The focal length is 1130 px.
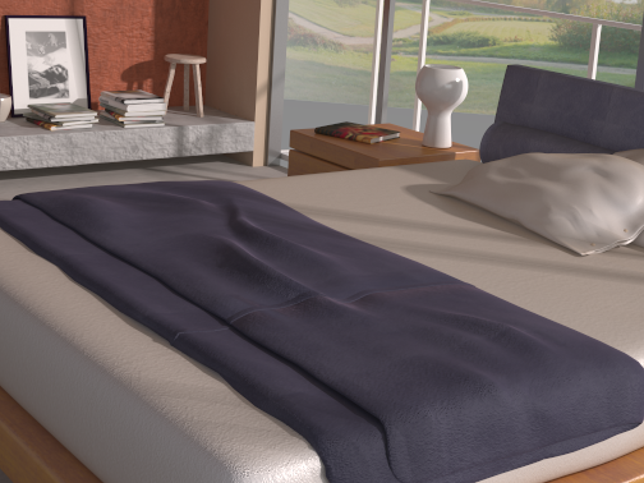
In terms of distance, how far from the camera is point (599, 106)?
4.14 m

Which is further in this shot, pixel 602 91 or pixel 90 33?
pixel 90 33

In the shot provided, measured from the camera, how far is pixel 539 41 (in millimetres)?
23012

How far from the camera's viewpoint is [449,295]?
111 inches

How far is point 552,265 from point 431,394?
1093 mm

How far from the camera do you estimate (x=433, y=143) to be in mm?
4748

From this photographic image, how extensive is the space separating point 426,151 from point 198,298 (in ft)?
7.15

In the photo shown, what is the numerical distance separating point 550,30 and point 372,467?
2188 cm

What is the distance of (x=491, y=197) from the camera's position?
3683 mm

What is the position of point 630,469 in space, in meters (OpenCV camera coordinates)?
(0.71, 0.52, 2.58)

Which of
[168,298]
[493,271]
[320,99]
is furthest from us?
[320,99]

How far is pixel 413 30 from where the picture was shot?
911 inches

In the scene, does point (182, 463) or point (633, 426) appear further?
point (633, 426)

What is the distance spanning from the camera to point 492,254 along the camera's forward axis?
3262 mm

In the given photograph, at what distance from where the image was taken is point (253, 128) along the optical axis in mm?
6697

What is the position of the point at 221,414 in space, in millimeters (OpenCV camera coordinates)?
(-185, 322, 2163)

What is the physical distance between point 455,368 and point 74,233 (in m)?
1.32

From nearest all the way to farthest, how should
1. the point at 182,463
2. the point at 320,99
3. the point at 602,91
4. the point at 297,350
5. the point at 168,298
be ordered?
the point at 182,463 → the point at 297,350 → the point at 168,298 → the point at 602,91 → the point at 320,99

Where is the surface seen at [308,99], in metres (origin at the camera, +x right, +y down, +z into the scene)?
(-0.28, -2.98, 23.69)

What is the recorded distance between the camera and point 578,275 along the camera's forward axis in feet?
10.2

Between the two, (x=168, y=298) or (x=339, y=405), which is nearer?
(x=339, y=405)

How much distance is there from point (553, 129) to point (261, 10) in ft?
8.81

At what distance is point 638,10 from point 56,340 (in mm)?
21958
